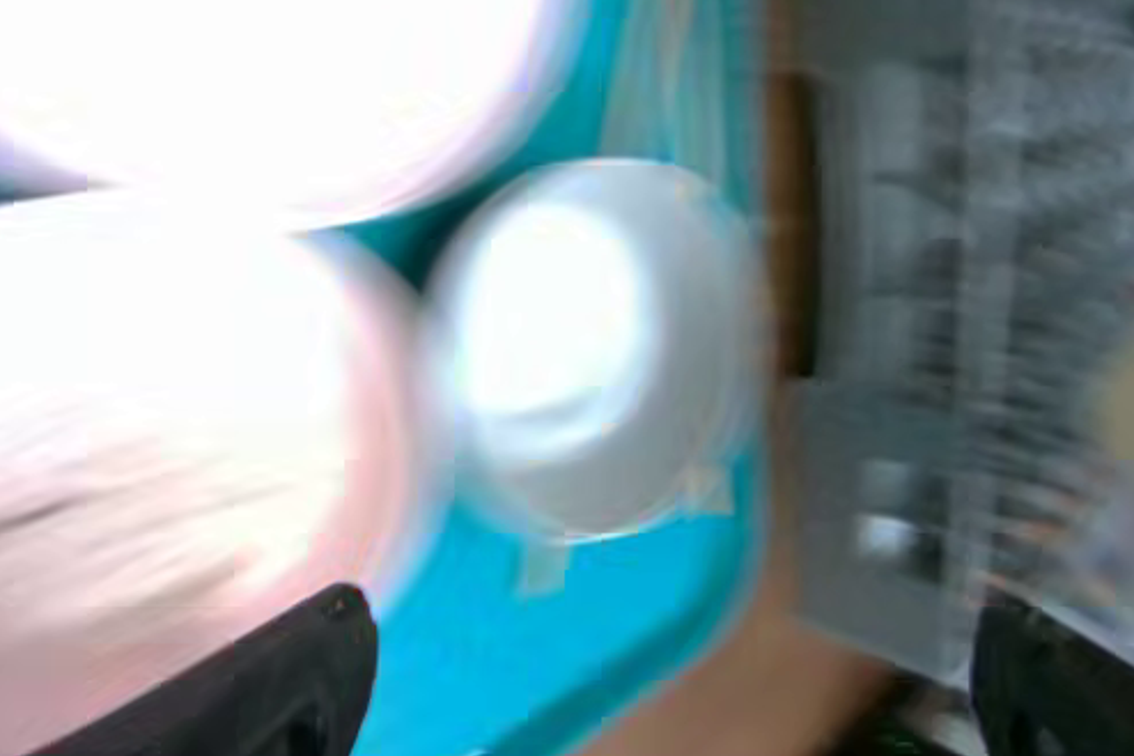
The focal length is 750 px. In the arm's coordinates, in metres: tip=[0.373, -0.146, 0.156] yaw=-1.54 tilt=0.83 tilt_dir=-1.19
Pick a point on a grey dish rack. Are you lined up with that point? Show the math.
Grey dish rack: pixel (953, 253)
Where the gripper would land if lowered vertically: (280, 410)
Gap right in the image ≈ 0.268 m
Gap up in the image ≈ 0.033 m
Image right, in the arm's axes = (cos(yaw), sin(yaw)) = (cos(-1.54), sin(-1.54)) = (0.031, -1.000)
Image up, in the arm's axes = (-sin(yaw), cos(yaw)) = (1.000, 0.031)
Move = gap right × image right + gap up × image up = 0.268 × (0.031, -1.000) + 0.033 × (1.000, 0.031) = (0.041, -0.267) m
New position = tip + move = (0.373, -0.146) + (0.041, -0.267) = (0.414, -0.413) m
Distance to move = √(0.041² + (-0.267)²) = 0.270 m
Lined up (within 0.02 m)? 0.270 ≥ 0.02, so no
